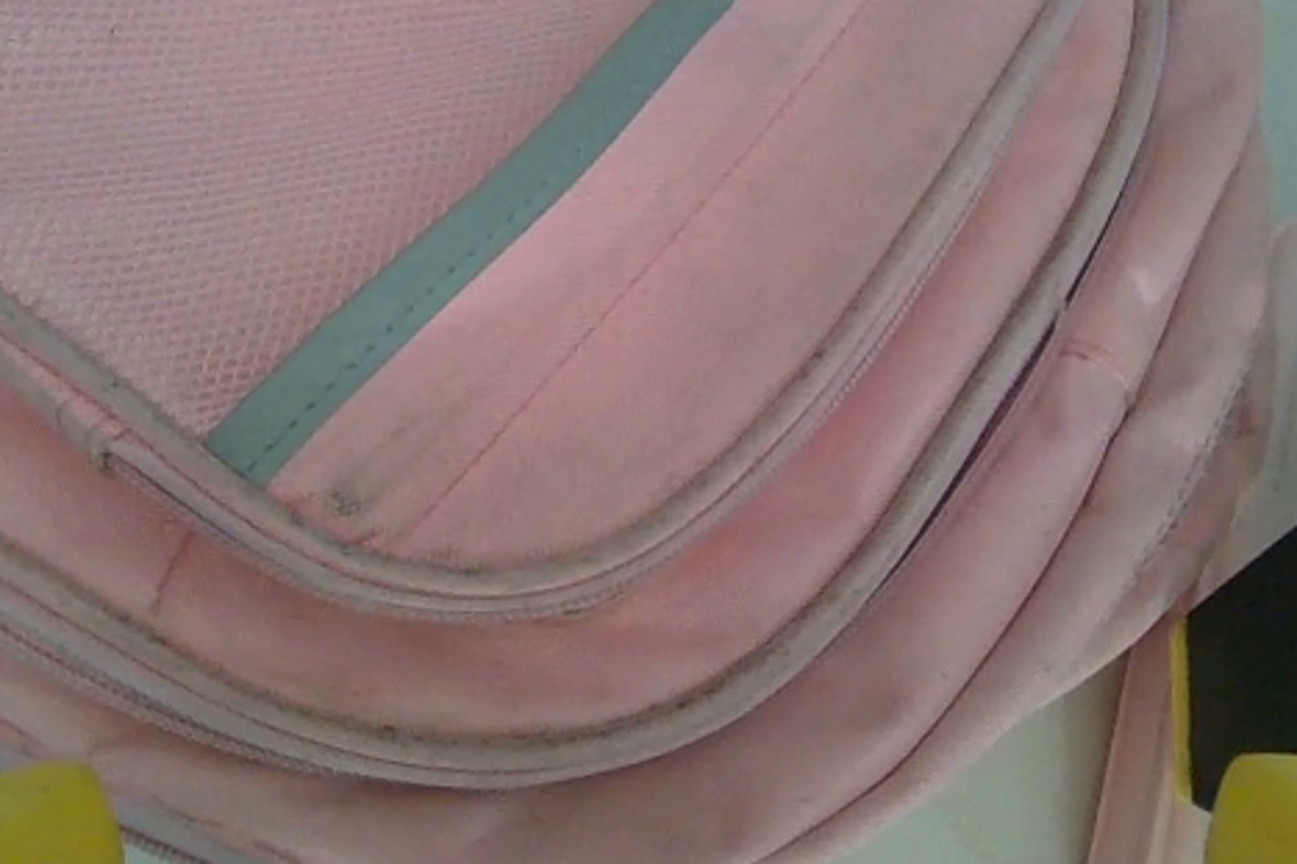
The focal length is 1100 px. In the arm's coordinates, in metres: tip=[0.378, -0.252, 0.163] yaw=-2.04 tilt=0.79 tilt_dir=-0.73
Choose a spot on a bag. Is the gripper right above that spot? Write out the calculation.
Bag: pixel (509, 312)
Where the gripper would land: (551, 795)
Error right in the picture ≈ -0.010 m
Error up in the picture ≈ 0.062 m
Picture right, in the arm's axes = (cos(yaw), sin(yaw)) = (cos(-2.04), sin(-2.04)) = (-0.452, -0.892)
Picture up, in the arm's axes = (-sin(yaw), cos(yaw)) = (0.892, -0.452)
Move = error right × picture right + error up × picture up = -0.010 × (-0.452, -0.892) + 0.062 × (0.892, -0.452) = (0.060, -0.019) m
Goal = tip + move = (0.378, -0.252) + (0.060, -0.019) = (0.438, -0.271) m
Distance to move = √(0.060² + (-0.019)²) = 0.063 m
Lined up (within 0.02 m)? 0.063 ≥ 0.02, so no
